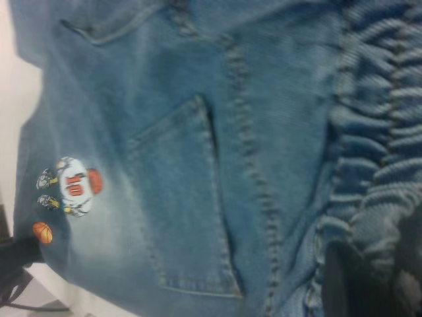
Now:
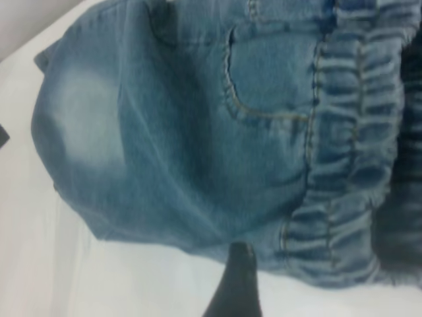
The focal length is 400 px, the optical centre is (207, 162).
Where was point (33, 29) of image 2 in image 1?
out of view
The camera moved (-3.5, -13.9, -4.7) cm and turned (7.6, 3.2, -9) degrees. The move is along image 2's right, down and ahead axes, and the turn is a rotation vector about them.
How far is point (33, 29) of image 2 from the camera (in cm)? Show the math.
In image 1: out of view, so can't triangulate
Depth by eye: about 75.3 cm
